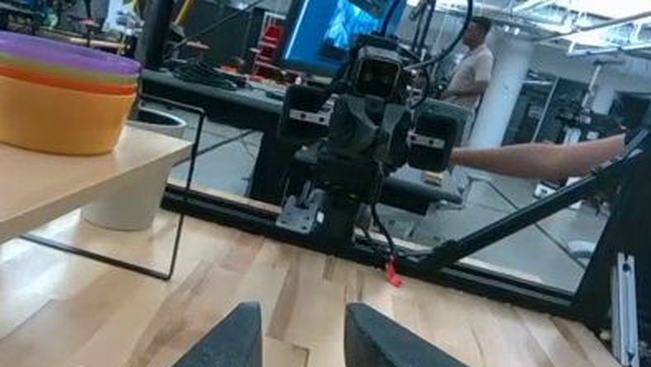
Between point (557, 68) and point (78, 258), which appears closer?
point (78, 258)

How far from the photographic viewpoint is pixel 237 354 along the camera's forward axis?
0.254 ft

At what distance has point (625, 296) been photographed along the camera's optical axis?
2.310 feet

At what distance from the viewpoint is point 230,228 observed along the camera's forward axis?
75.1 cm

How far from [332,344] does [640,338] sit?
0.481 m

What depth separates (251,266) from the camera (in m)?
0.636

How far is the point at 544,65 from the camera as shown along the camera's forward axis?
421.9 cm

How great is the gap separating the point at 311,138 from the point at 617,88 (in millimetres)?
4210

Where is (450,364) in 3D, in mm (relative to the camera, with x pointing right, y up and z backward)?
(18, -26, -78)

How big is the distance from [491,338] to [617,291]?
20.3 cm

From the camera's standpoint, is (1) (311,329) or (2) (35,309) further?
(1) (311,329)

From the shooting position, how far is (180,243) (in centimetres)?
64.5

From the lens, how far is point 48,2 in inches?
167.69

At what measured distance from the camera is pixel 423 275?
2.491ft

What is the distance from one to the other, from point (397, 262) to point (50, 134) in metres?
0.525

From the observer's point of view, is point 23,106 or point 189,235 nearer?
point 23,106

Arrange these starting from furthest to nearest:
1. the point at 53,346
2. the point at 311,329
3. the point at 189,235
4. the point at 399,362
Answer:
1. the point at 189,235
2. the point at 311,329
3. the point at 53,346
4. the point at 399,362

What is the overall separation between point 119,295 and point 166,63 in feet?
3.015

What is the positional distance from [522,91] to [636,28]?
0.826m

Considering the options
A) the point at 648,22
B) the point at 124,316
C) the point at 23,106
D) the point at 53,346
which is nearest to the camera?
the point at 23,106

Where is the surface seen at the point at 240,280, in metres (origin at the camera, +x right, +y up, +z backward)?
(-0.097, -0.109, -0.589)

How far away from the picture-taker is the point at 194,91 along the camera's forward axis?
1.153 meters

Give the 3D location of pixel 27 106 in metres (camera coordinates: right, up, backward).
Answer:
(-0.193, 0.050, -0.329)
